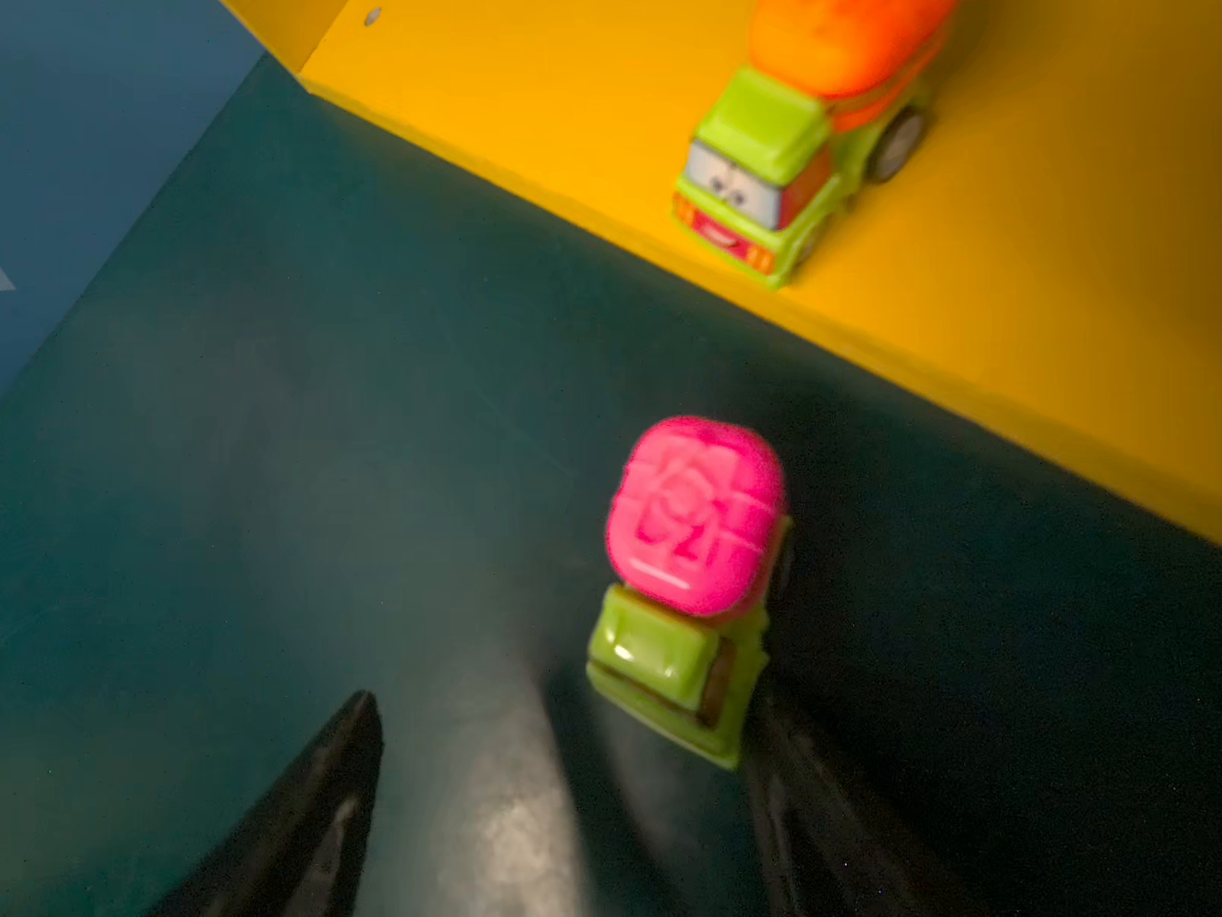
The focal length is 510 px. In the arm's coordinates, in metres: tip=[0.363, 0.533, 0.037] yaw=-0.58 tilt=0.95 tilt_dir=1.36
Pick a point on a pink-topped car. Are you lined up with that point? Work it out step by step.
Pink-topped car: pixel (687, 571)
Going straight down, the gripper lands at: (585, 717)
Error right in the picture ≈ 0.033 m
Error up in the picture ≈ 0.021 m
Picture right, in the arm's axes = (cos(yaw), sin(yaw)) = (cos(-0.58), sin(-0.58)) = (0.836, -0.548)
Picture up, in the arm's axes = (-sin(yaw), cos(yaw)) = (0.548, 0.836)
Move = error right * picture right + error up * picture up = 0.033 * (0.836, -0.548) + 0.021 * (0.548, 0.836) = (0.039, -0.001) m
New position = tip + move = (0.363, 0.533) + (0.039, -0.001) = (0.402, 0.532) m
Length of the move = sqrt(0.039^2 + (-0.001)^2) = 0.039 m
Lined up (within 0.02 m)? 0.039 >= 0.02, so no
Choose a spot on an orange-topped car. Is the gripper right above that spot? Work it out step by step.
Orange-topped car: pixel (806, 150)
Going straight down, the gripper lands at: (585, 717)
Error right in the picture ≈ 0.058 m
Error up in the picture ≈ 0.083 m
Picture right, in the arm's axes = (cos(yaw), sin(yaw)) = (cos(-0.58), sin(-0.58)) = (0.836, -0.548)
Picture up, in the arm's axes = (-sin(yaw), cos(yaw)) = (0.548, 0.836)
Move = error right * picture right + error up * picture up = 0.058 * (0.836, -0.548) + 0.083 * (0.548, 0.836) = (0.094, 0.038) m
New position = tip + move = (0.363, 0.533) + (0.094, 0.038) = (0.457, 0.571) m
Length of the move = sqrt(0.094^2 + 0.038^2) = 0.101 m
Lined up (within 0.02 m)? 0.101 >= 0.02, so no
